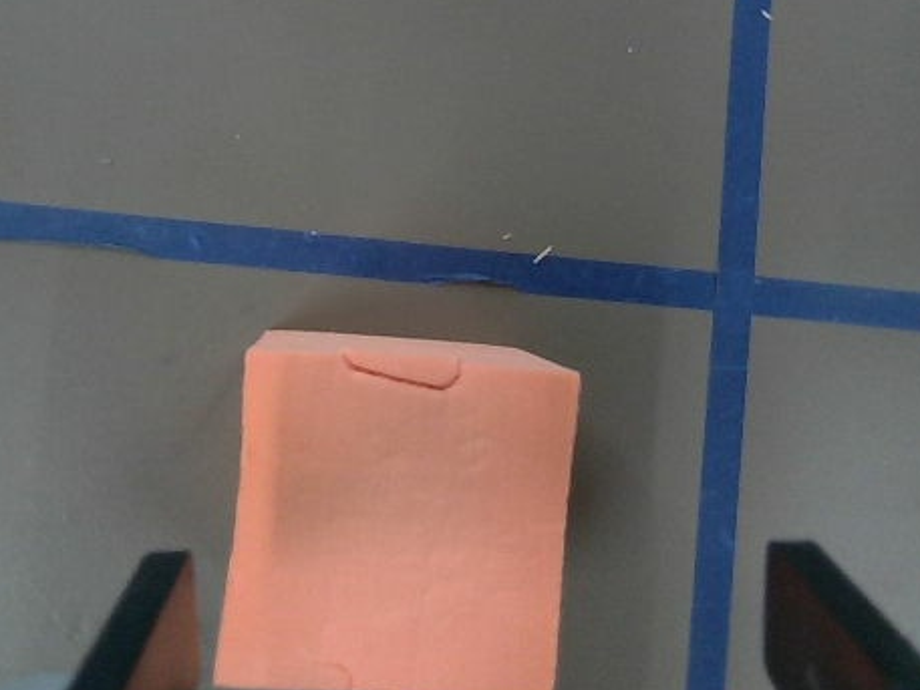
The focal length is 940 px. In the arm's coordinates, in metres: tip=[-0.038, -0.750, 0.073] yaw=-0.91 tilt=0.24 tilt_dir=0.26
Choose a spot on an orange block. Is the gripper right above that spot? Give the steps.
Orange block: pixel (407, 461)
Spot straight below the gripper: (468, 559)
Gap right in the image ~ -0.010 m
Gap up in the image ~ 0.018 m
Image right, in the arm's axes = (cos(yaw), sin(yaw)) = (cos(-0.91), sin(-0.91)) = (0.614, -0.790)
Image up, in the arm's axes = (-sin(yaw), cos(yaw)) = (0.790, 0.614)
Move = gap right * image right + gap up * image up = -0.010 * (0.614, -0.790) + 0.018 * (0.790, 0.614) = (0.008, 0.019) m
New position = tip + move = (-0.038, -0.750) + (0.008, 0.019) = (-0.030, -0.731) m
Distance to move = sqrt(0.008**2 + 0.019**2) = 0.021 m
Lined up (within 0.02 m)? 0.021 >= 0.02, so no
